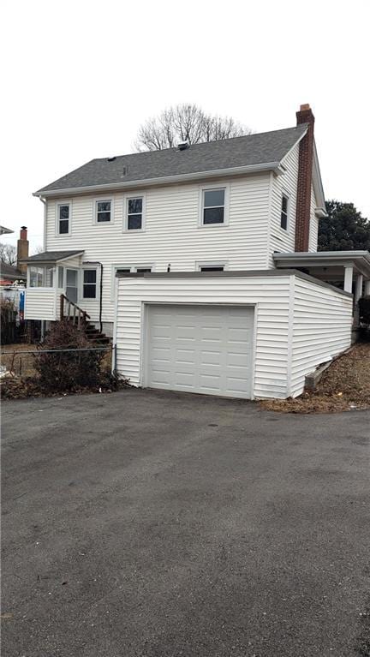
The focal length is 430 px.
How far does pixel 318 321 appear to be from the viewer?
1148 cm

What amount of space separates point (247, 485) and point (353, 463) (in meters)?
1.58

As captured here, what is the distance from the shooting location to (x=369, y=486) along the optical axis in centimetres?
468

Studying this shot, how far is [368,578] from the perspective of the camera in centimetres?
298

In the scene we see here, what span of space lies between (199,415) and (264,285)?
3.30 m

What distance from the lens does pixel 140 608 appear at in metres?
2.72

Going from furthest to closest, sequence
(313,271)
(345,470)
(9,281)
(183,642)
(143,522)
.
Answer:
(9,281) > (313,271) > (345,470) > (143,522) > (183,642)

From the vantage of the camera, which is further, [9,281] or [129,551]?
[9,281]

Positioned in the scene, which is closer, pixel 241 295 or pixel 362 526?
pixel 362 526

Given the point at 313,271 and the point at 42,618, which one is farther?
the point at 313,271

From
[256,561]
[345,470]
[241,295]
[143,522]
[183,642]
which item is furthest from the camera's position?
[241,295]

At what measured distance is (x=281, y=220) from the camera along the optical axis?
17.3m

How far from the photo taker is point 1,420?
8180 mm

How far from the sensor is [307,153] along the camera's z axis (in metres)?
19.1

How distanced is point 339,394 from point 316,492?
5939mm

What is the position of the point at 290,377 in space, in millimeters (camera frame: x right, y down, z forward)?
(2323, 1072, 9492)

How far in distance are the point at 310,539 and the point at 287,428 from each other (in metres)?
3.94

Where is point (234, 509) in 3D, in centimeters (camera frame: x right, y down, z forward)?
(48, 176, 420)

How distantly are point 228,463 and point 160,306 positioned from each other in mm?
6241

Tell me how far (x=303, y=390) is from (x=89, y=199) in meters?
14.0

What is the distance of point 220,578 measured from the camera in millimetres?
3027

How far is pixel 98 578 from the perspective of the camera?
10.0 ft

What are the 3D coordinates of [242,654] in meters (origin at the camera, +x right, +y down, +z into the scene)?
(0.31, 1.75, 2.33)
